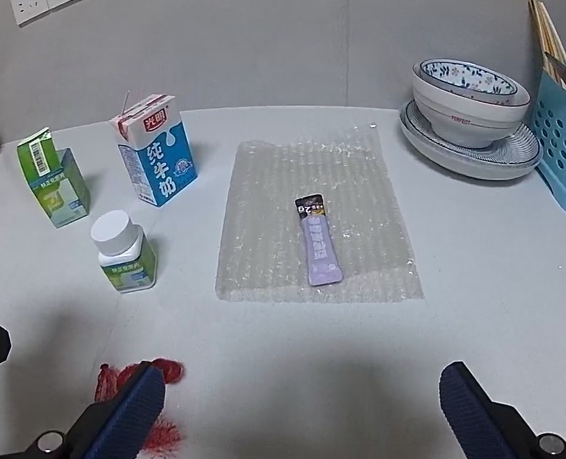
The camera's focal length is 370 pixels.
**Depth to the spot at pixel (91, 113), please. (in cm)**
The depth is 57.6 centimeters.

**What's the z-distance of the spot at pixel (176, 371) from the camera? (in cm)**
Maybe 24.5 centimeters.

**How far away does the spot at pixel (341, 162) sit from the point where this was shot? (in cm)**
About 41.5 centimeters from the camera.

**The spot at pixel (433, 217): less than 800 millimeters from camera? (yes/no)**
Yes.

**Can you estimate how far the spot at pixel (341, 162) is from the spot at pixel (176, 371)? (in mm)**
I'd say 288 millimeters.

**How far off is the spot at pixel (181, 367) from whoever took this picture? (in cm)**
Close to 24.9 centimeters.

